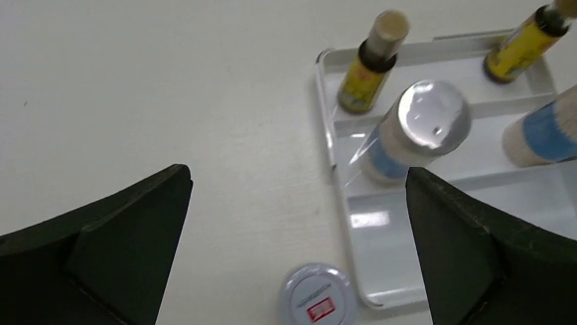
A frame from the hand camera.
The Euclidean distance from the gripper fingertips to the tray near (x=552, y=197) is 40.5 cm.
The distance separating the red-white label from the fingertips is 19.4 cm.
